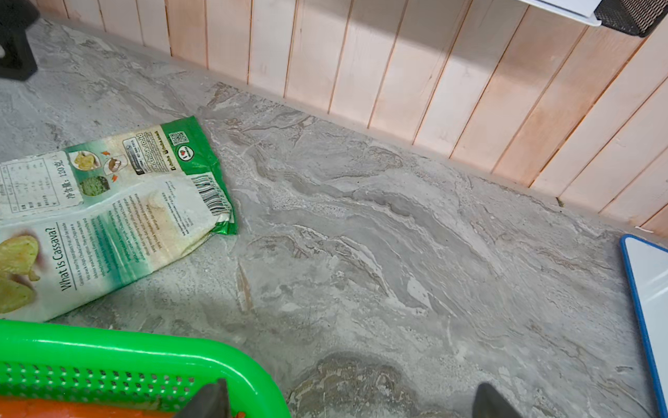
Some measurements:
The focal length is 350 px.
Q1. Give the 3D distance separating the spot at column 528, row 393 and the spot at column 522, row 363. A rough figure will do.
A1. Roughly 3cm.

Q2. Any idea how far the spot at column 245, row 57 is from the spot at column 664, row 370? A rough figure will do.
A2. Somewhere around 66cm.

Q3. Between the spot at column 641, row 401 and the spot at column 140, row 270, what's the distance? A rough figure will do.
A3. It's about 53cm.

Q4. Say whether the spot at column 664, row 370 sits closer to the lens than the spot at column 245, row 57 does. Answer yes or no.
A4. yes

